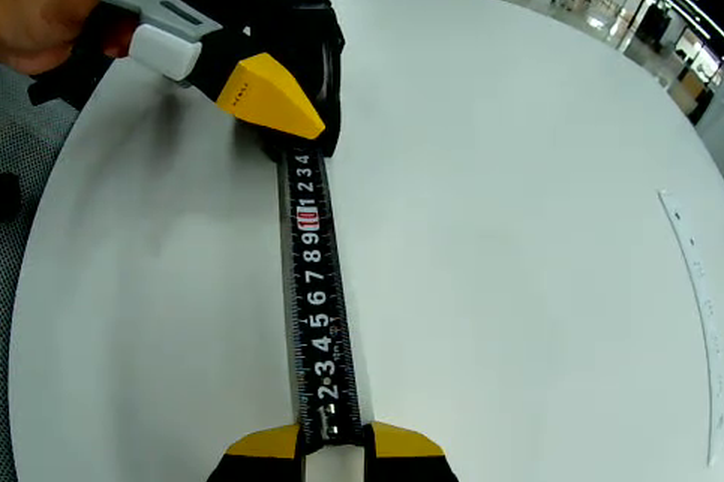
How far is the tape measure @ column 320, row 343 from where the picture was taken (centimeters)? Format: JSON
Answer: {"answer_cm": 11.9}
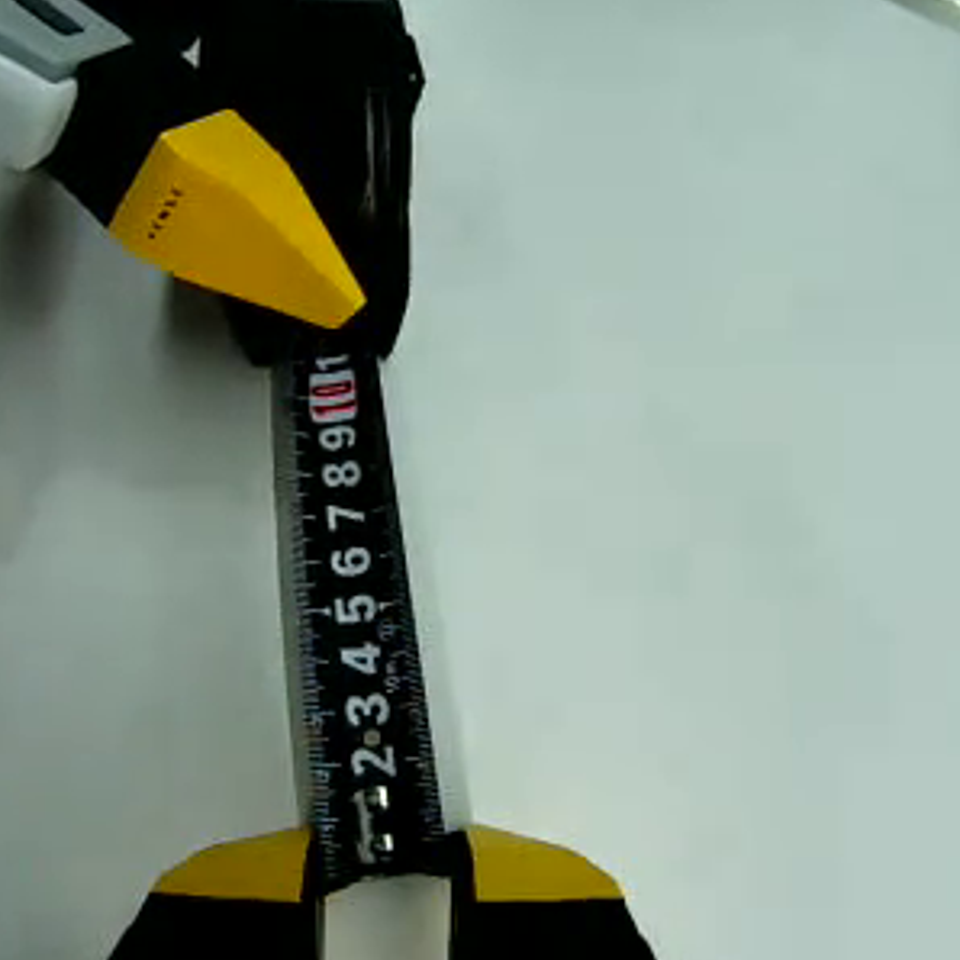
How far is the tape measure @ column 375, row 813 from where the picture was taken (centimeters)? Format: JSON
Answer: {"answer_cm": 10.7}
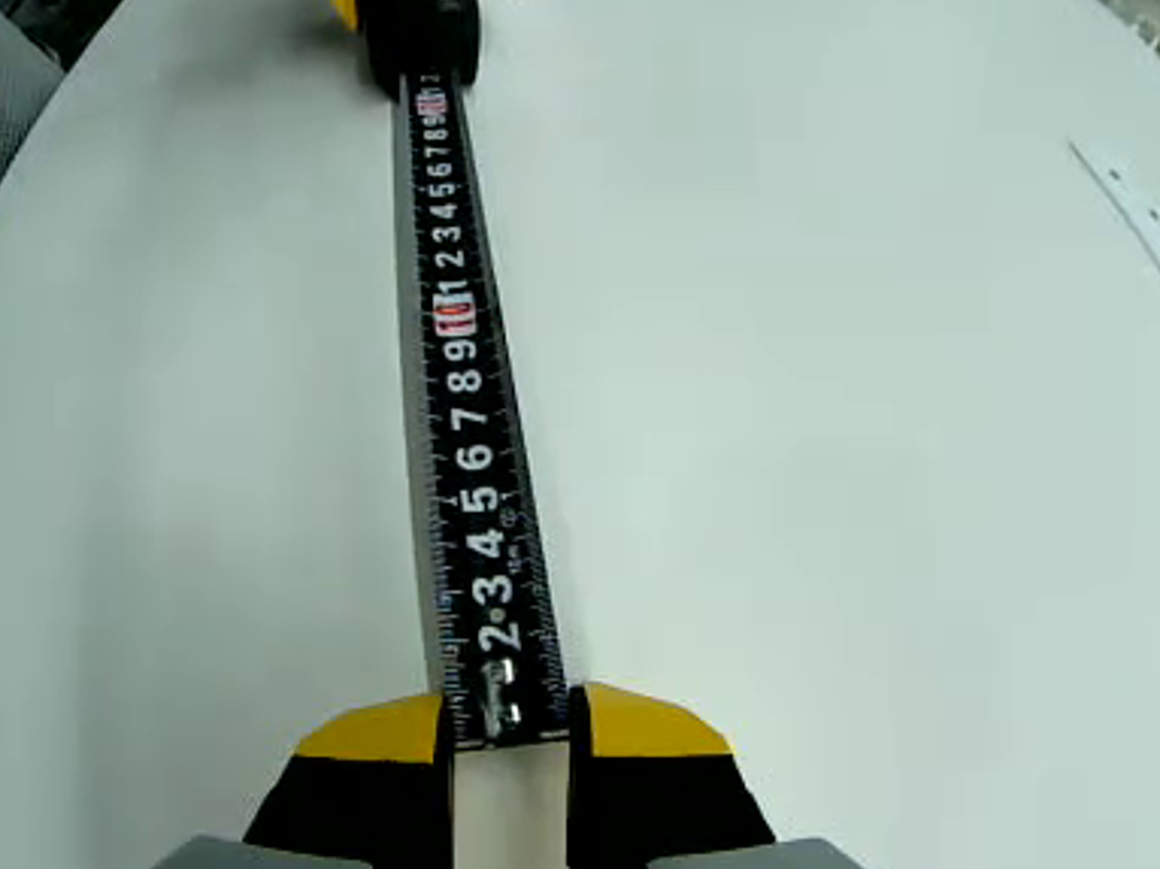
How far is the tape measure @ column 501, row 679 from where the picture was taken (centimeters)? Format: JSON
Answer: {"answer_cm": 11.6}
